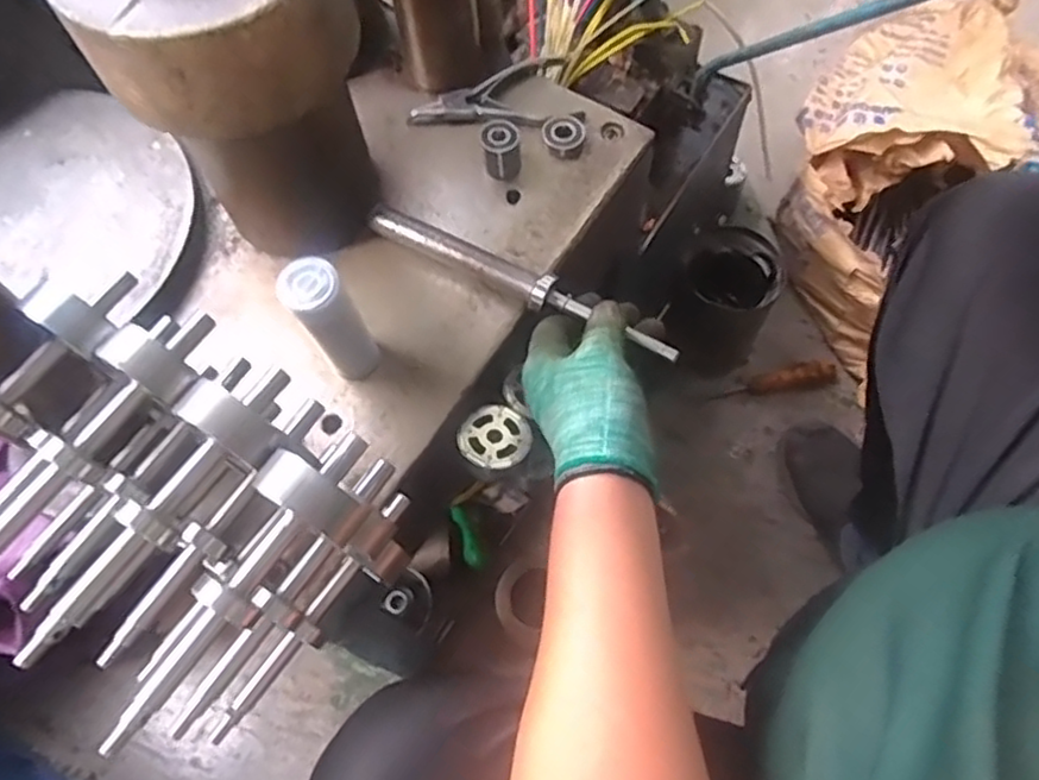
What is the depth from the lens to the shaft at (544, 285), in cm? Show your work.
Opposite edges: (369, 222), (680, 352)
Physical size parallel to the image plane ≈ 24.1 cm
Apparent size = √((680 − 369)² + (352 − 222)²) = 337 px
Focal length ≈ 760 px
Depth = focal length × physical size / apparent size = 760 × 24.1 / 337 = 54.4 cm
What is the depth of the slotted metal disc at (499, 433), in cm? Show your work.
Opposite edges: (455, 439), (533, 439)
Physical size parallel to the image plane ≈ 5.5 cm
Apparent size = 533 − 455 = 78 px
Depth = focal length × physical size / apparent size = 760 × 5.5 / 78 = 53.6 cm
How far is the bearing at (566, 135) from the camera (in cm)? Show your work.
Opposite edges: (542, 137), (586, 137)
Physical size parallel to the image plane ≈ 3.5 cm
Apparent size = 586 − 542 = 44 px
Depth = focal length × physical size / apparent size = 760 × 3.5 / 44 = 60.5 cm
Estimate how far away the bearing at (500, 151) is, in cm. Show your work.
Opposite edges: (496, 120), (508, 182)
Physical size parallel to the image plane ≈ 4.9 cm
Apparent size = √((508 − 496)² + (182 − 120)²) = 63 px
Depth = focal length × physical size / apparent size = 760 × 4.9 / 63 = 59.1 cm
